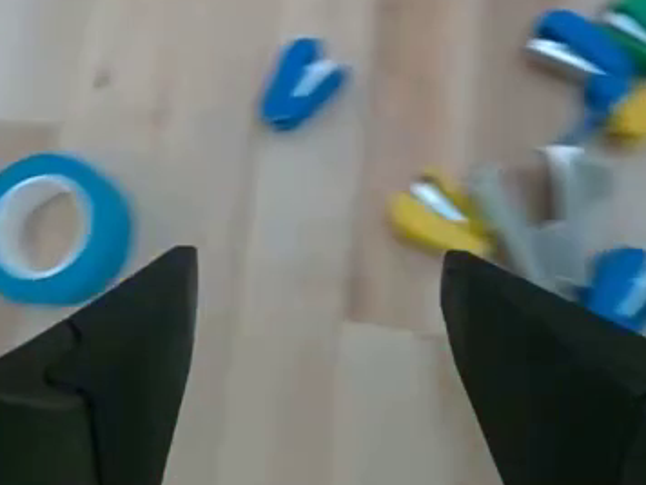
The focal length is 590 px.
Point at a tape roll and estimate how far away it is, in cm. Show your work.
Position in the image: (49, 177)
Opposite edges: (51, 155), (51, 304)
Size in the image = 304 - 155 = 149 px
Real size ≈ 6.1 cm
Distance from the camera = focal length · real size / size in the image = 590 · 6.1 / 149 = 24.2 cm
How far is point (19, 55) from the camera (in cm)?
28.9
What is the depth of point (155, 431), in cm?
8.1
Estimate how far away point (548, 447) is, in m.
0.072
